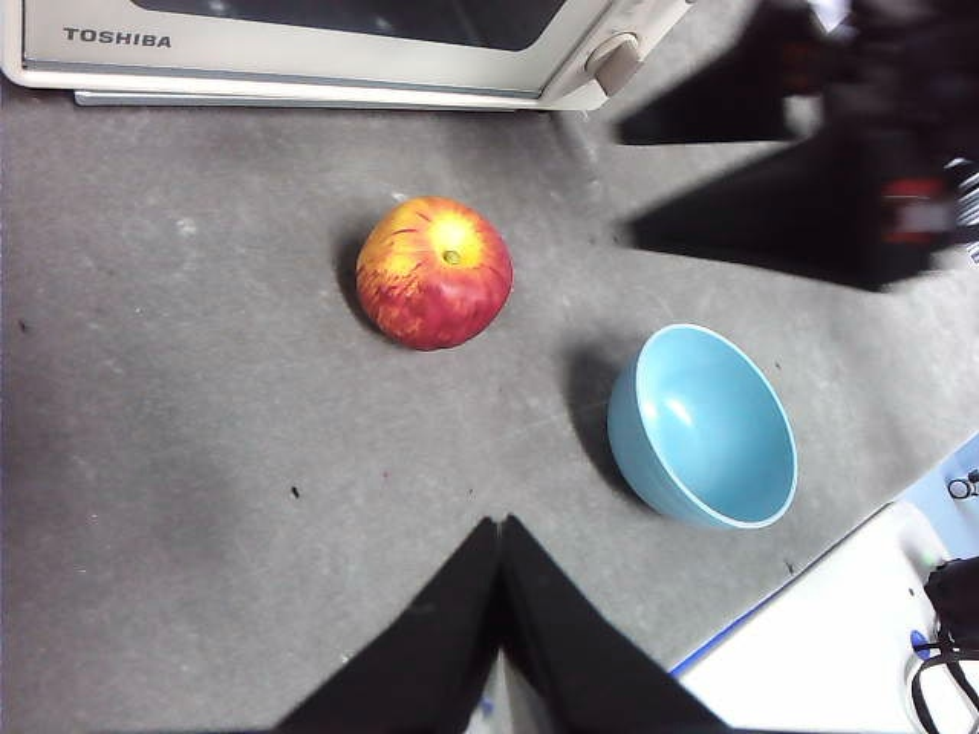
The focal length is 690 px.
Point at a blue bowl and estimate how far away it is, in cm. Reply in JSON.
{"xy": [701, 442], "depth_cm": 45.2}
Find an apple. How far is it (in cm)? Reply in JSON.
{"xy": [433, 263], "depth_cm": 32.2}
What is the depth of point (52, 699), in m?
0.233
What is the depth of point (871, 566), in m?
0.505
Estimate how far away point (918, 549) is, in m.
0.548
